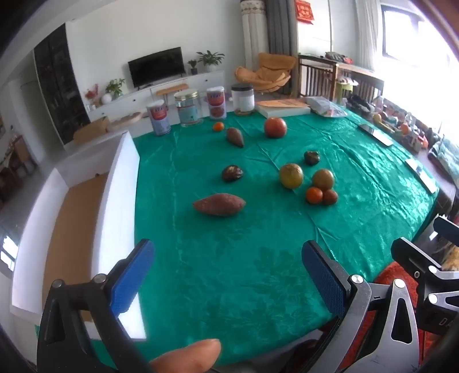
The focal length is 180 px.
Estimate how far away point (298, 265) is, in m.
0.237
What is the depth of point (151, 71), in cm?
213.9
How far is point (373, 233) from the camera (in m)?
0.247
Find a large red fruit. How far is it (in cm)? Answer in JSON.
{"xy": [274, 126], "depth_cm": 46.4}
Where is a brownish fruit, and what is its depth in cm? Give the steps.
Location: (220, 203)
Endpoints: (192, 204), (245, 204)
Apparent span = 245 - 192 = 53 px
Physical span ≈ 9.4 cm
Depth = focal length · physical span / apparent span = 180 · 9.4 / 53 = 31.9 cm
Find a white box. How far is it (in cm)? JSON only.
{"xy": [93, 161], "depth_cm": 41.3}
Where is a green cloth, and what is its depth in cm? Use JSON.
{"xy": [231, 280], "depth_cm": 23.4}
